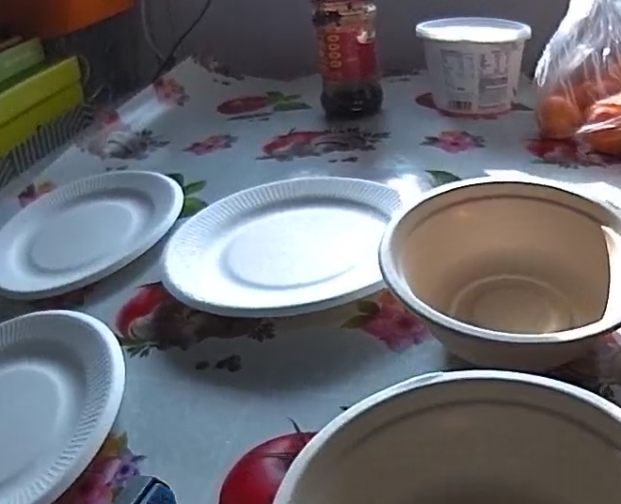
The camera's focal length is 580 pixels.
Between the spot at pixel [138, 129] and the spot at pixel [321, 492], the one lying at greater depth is the spot at pixel [138, 129].
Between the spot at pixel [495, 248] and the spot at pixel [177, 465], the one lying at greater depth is the spot at pixel [495, 248].
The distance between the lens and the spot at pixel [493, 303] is 11.6 inches.
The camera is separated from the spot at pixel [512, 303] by 11.5 inches.
